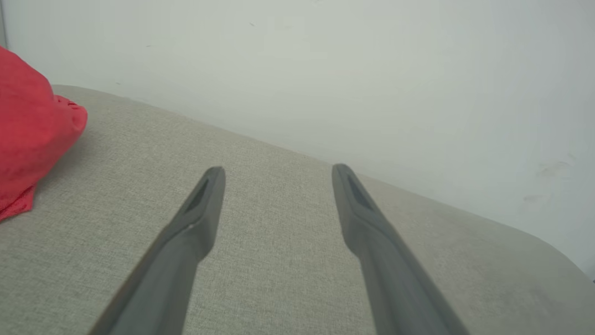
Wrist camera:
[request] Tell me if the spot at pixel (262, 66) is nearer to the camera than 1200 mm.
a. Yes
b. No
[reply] a.
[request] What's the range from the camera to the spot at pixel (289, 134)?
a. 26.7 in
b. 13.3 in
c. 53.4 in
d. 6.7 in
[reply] a.
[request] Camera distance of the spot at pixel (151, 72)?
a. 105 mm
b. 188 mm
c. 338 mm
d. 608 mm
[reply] d.
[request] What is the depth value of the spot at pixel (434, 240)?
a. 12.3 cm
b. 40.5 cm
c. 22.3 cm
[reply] b.
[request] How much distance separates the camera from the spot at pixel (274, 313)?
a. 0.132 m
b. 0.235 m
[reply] b.
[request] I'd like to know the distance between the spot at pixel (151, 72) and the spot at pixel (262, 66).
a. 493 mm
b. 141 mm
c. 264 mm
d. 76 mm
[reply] c.
